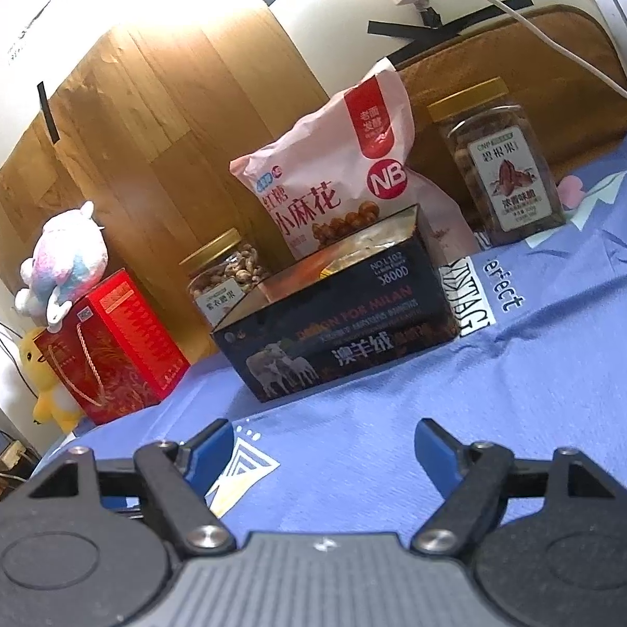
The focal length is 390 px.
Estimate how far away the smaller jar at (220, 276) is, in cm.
51.0
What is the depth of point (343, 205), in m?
0.40
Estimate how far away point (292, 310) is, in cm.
30.8
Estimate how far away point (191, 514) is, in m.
0.06
